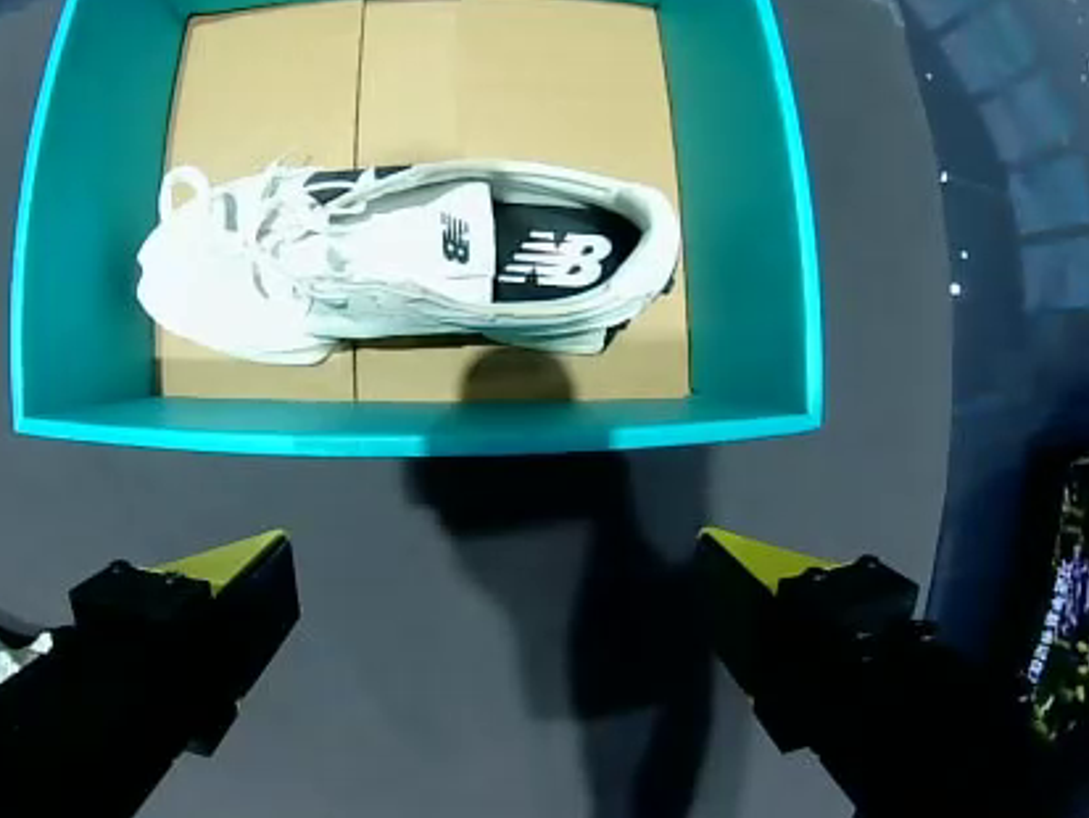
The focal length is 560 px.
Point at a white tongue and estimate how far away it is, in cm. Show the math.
Pixel: (425, 236)
Opposite edges: (336, 241), (494, 241)
Span in pixels = 494 - 336 = 158 px
Physical span ≈ 7.1 cm
Depth = focal length × physical span / span in pixels = 560 × 7.1 / 158 = 25.2 cm
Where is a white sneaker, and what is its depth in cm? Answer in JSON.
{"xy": [286, 262], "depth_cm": 23.9}
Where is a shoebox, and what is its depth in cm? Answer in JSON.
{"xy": [404, 9], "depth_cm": 34.0}
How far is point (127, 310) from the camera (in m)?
0.297
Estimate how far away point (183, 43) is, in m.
0.331
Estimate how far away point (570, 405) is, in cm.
31.0
